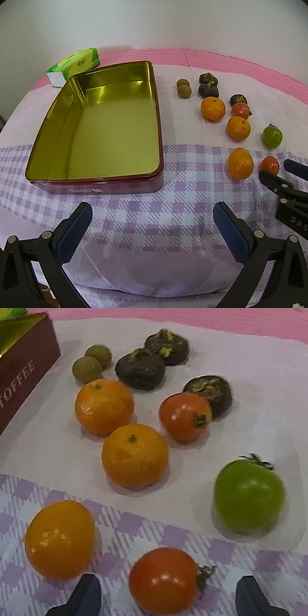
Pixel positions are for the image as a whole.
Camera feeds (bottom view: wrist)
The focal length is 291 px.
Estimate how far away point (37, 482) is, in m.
0.17
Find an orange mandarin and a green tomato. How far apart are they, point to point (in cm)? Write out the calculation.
Orange mandarin: pixel (58, 540), depth ≈ 12.3 cm
Green tomato: pixel (249, 495), depth ≈ 13.3 cm
Offset across the image ≈ 8.9 cm
Depth offset = 13.3 - 12.3 = 1.0 cm
Total distance = √(offset across the image² + depth offset²) = √(8.9² + 1.0²) = 9.0 cm
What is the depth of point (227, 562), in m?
0.14
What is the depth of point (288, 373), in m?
0.23
